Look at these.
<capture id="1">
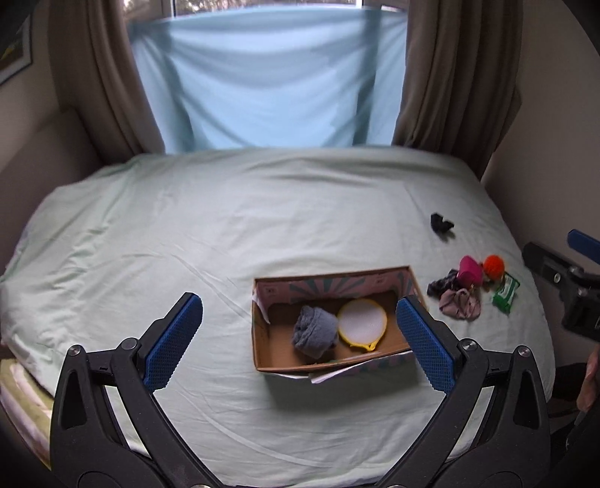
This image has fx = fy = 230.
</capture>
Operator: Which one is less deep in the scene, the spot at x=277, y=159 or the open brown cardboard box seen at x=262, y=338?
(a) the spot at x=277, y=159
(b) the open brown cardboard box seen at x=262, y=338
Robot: (b) the open brown cardboard box seen at x=262, y=338
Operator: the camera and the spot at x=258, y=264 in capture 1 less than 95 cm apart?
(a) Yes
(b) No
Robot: (a) Yes
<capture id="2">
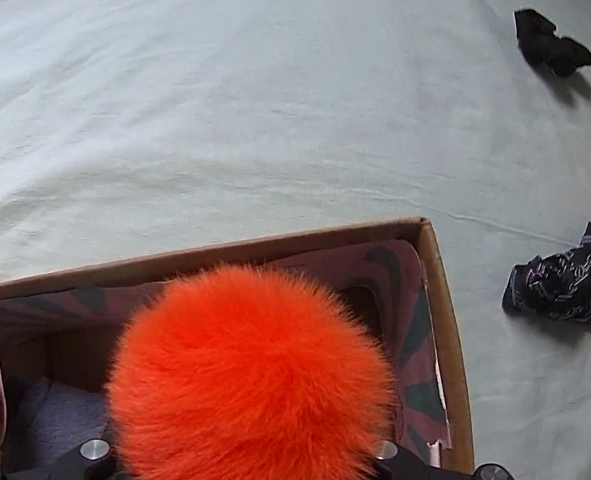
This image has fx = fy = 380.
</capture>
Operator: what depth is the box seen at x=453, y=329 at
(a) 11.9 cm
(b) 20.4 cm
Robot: (a) 11.9 cm
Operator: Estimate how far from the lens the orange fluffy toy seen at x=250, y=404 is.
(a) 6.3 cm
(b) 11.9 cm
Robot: (a) 6.3 cm
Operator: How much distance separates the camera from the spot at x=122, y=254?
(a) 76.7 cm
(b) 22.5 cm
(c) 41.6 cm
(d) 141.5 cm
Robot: (b) 22.5 cm
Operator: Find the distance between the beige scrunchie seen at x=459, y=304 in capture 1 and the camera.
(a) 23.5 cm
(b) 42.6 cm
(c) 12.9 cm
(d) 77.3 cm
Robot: (b) 42.6 cm
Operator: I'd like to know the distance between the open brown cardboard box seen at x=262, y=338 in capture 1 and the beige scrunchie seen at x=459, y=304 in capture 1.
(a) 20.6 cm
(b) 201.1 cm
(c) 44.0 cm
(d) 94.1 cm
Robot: (c) 44.0 cm
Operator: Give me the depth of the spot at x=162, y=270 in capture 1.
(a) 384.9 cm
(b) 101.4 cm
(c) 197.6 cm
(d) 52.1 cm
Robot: (d) 52.1 cm
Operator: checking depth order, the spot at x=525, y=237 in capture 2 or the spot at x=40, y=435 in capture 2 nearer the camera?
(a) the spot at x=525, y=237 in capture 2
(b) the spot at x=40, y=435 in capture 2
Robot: (b) the spot at x=40, y=435 in capture 2
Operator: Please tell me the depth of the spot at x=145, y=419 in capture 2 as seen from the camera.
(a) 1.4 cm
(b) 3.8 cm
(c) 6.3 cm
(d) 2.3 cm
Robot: (c) 6.3 cm
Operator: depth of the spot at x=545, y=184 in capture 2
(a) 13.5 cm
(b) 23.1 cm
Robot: (b) 23.1 cm
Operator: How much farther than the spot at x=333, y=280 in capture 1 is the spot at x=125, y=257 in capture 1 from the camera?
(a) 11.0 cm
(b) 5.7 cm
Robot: (a) 11.0 cm
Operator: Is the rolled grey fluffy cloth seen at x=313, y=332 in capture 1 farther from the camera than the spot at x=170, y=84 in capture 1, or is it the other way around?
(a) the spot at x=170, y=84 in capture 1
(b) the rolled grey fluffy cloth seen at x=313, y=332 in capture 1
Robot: (a) the spot at x=170, y=84 in capture 1
